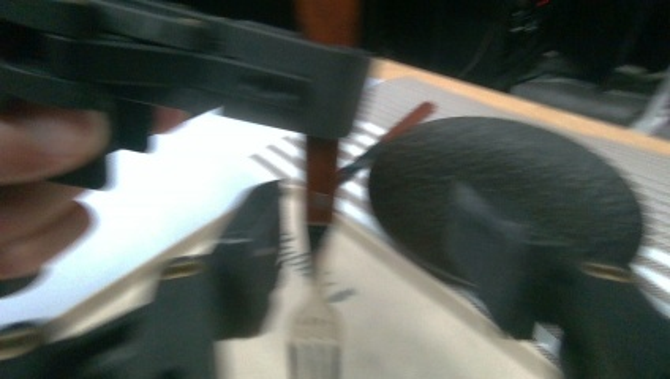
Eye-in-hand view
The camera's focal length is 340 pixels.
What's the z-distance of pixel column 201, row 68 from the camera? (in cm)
6.7 centimetres

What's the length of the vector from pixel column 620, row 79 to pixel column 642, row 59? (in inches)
4.6 inches

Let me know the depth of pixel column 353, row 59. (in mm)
69 millimetres

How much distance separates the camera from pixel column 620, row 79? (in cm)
165.1 centimetres

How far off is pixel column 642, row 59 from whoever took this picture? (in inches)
63.7 inches

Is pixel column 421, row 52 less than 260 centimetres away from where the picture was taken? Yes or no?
yes

